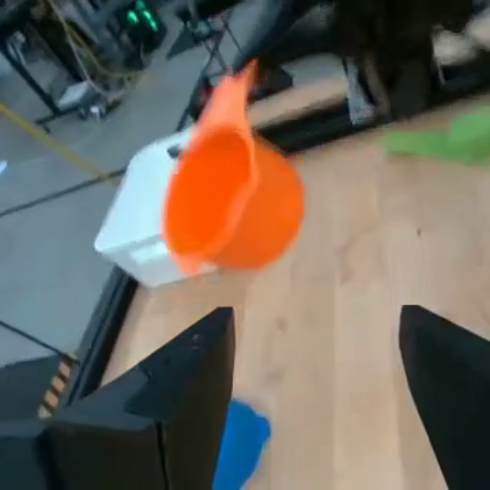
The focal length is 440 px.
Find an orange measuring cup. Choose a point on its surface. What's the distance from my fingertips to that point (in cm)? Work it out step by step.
Where the fingertips would meet: pixel (320, 326), depth ≈ 11.0 cm
Orange measuring cup: pixel (211, 240), depth ≈ 25.0 cm
Ahead = object depth − fingertip depth = 25.0 − 11.0 = 14.0 cm
Right of the fingertips ≈ -4.9 cm
Down from the fingertips ≈ -2.4 cm
Total distance = √(ahead² + right² + down²) = √(14.0² + (-4.9)² + (-2.4)²) = 15.0 cm
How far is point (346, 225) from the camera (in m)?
0.453
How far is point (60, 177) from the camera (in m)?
3.234
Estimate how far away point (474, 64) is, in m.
0.505
